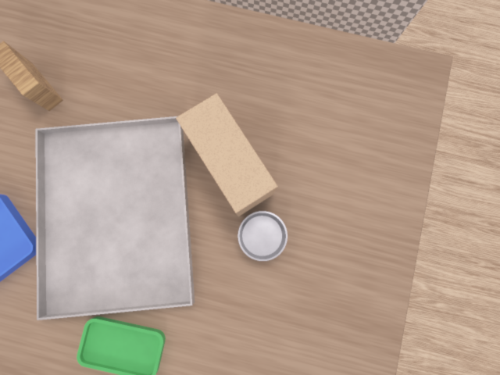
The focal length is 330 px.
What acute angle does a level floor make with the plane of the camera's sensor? around 8 deg
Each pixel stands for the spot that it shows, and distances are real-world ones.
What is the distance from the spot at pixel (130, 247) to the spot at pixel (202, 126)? around 22.2 centimetres
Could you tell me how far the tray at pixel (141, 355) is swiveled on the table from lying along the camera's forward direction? around 79 deg
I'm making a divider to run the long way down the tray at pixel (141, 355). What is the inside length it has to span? around 10.9 centimetres
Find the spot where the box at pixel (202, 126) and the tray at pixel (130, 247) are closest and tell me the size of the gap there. around 0.9 centimetres
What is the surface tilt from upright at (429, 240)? around 90 deg
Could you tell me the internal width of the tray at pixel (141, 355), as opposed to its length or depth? around 5.8 centimetres
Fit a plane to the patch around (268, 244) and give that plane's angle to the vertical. around 90 deg
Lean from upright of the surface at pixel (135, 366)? around 90 deg
